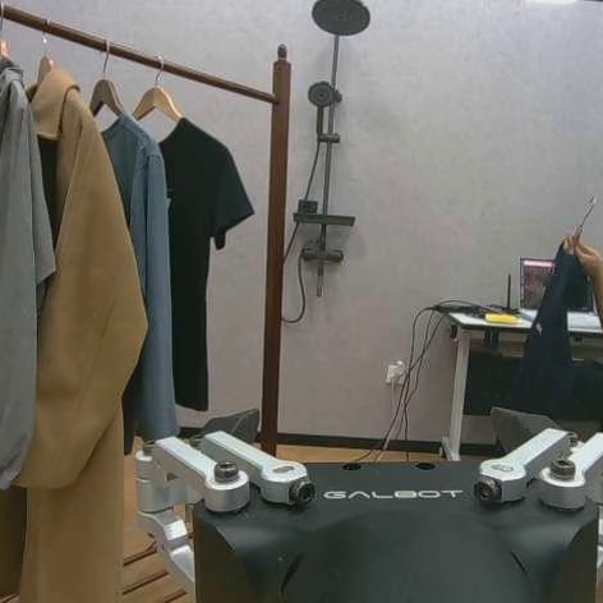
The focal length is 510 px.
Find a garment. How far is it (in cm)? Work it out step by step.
Position in the image: (14, 263)
Opposite edges: (7, 59), (21, 467)
Size in pixels = sqrt((21 - 7)^2 + (467 - 59)^2) = 408 px
Real size ≈ 67.6 cm
Distance from the camera = focal length * real size / size in pixels = 510 * 67.6 / 408 = 84.5 cm
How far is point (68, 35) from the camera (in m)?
0.999
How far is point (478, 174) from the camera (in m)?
2.306
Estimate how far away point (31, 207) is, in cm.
78.6
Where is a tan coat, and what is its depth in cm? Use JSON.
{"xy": [91, 318], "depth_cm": 83.3}
